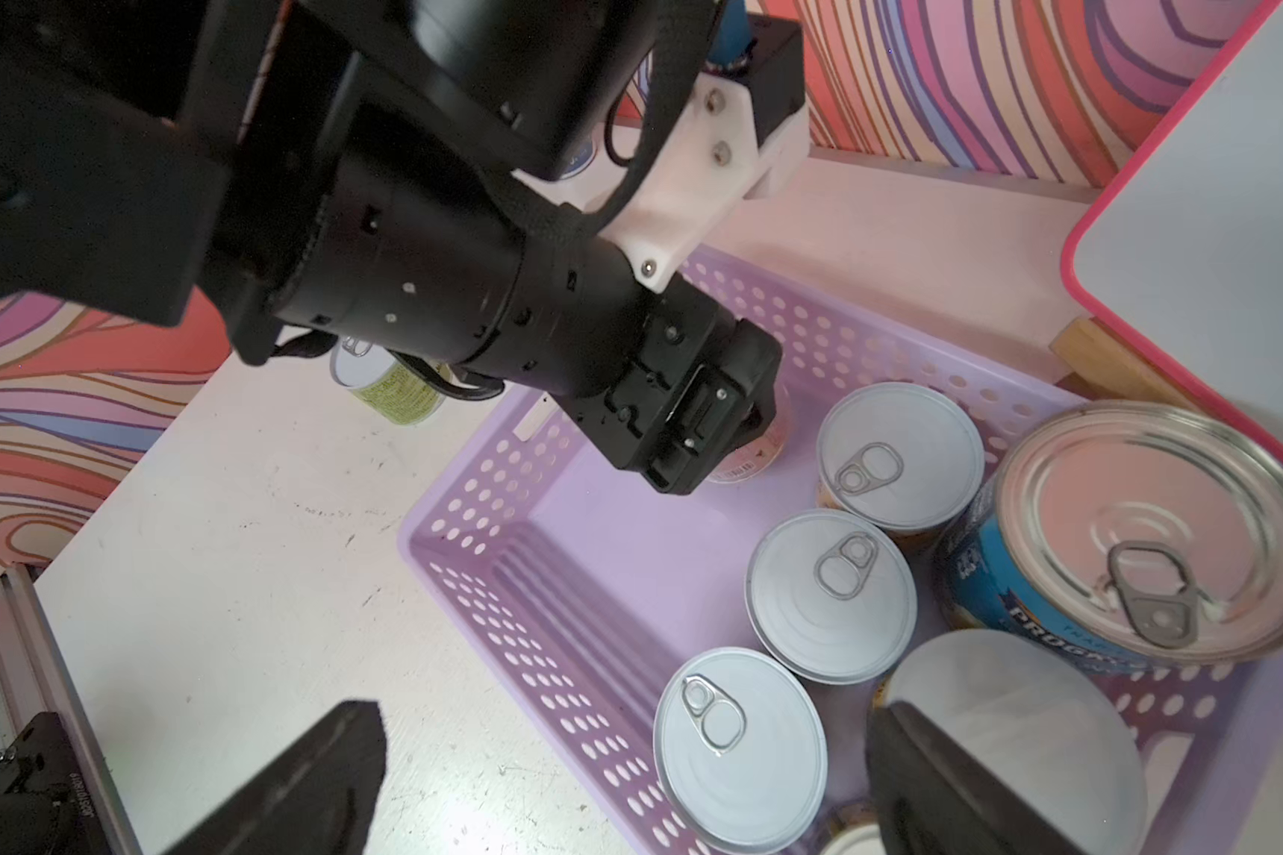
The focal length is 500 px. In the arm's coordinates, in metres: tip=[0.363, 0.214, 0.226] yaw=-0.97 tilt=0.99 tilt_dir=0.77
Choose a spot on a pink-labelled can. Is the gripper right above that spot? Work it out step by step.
Pink-labelled can: pixel (764, 455)
Going straight down, the gripper lands at: (723, 739)
Gap right in the picture ~ 0.033 m
Gap up in the picture ~ 0.142 m
Picture right, in the arm's axes = (cos(yaw), sin(yaw)) = (cos(-0.97), sin(-0.97)) = (0.565, -0.825)
Picture up, in the arm's axes = (-sin(yaw), cos(yaw)) = (0.825, 0.565)
Move = gap right * picture right + gap up * picture up = 0.033 * (0.565, -0.825) + 0.142 * (0.825, 0.565) = (0.136, 0.053) m
Target = tip + move = (0.363, 0.214) + (0.136, 0.053) = (0.499, 0.267) m
Length of the move = sqrt(0.136**2 + 0.053**2) = 0.146 m
Lined up (within 0.02 m)? 0.146 >= 0.02, so no
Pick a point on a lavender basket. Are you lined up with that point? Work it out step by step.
Lavender basket: pixel (580, 573)
Going straight down, the gripper lands at: (723, 739)
Gap right in the picture ~ -0.098 m
Gap up in the picture ~ 0.095 m
Picture right, in the arm's axes = (cos(yaw), sin(yaw)) = (cos(-0.97), sin(-0.97)) = (0.565, -0.825)
Picture up, in the arm's axes = (-sin(yaw), cos(yaw)) = (0.825, 0.565)
Move = gap right * picture right + gap up * picture up = -0.098 * (0.565, -0.825) + 0.095 * (0.825, 0.565) = (0.023, 0.135) m
Target = tip + move = (0.363, 0.214) + (0.023, 0.135) = (0.386, 0.349) m
Length of the move = sqrt(0.023**2 + 0.135**2) = 0.137 m
Lined up (within 0.02 m)? 0.137 >= 0.02, so no
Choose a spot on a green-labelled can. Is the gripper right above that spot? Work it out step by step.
Green-labelled can: pixel (366, 368)
Going straight down, the gripper lands at: (723, 739)
Gap right in the picture ~ -0.268 m
Gap up in the picture ~ 0.247 m
Picture right, in the arm's axes = (cos(yaw), sin(yaw)) = (cos(-0.97), sin(-0.97)) = (0.565, -0.825)
Picture up, in the arm's axes = (-sin(yaw), cos(yaw)) = (0.825, 0.565)
Move = gap right * picture right + gap up * picture up = -0.268 * (0.565, -0.825) + 0.247 * (0.825, 0.565) = (0.052, 0.361) m
Target = tip + move = (0.363, 0.214) + (0.052, 0.361) = (0.415, 0.575) m
Length of the move = sqrt(0.052**2 + 0.361**2) = 0.365 m
Lined up (within 0.02 m)? 0.365 >= 0.02, so no
